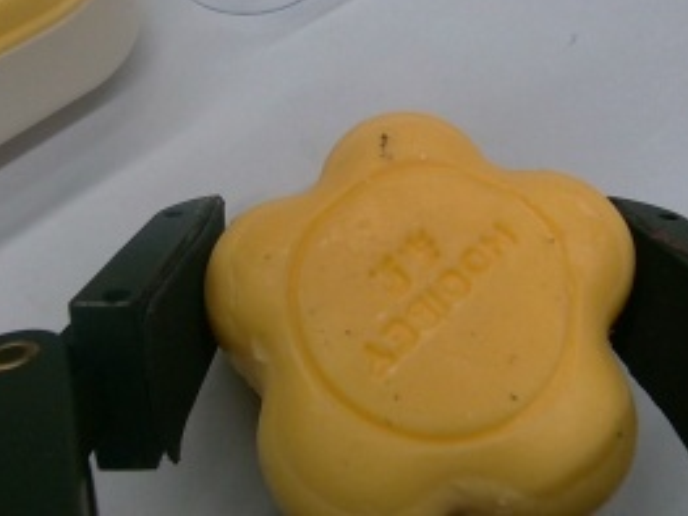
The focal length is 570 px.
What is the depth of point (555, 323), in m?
0.06
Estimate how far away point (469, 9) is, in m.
0.14
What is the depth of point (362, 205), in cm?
6.9
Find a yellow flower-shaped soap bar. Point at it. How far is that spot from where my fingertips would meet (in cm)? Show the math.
Where the fingertips would meet: pixel (404, 239), depth: about 11.4 cm
Yellow flower-shaped soap bar: pixel (419, 286), depth: about 6.5 cm
Forward = object depth - fingertip depth = 6.5 - 11.4 = -4.9 cm
Right of the fingertips: about -0.2 cm
Down from the fingertips: about 0.2 cm
Straight-line distance = sqrt(forward^2 + right^2 + down^2) = sqrt((-4.9)^2 + (-0.2)^2 + 0.2^2) = 4.9 cm
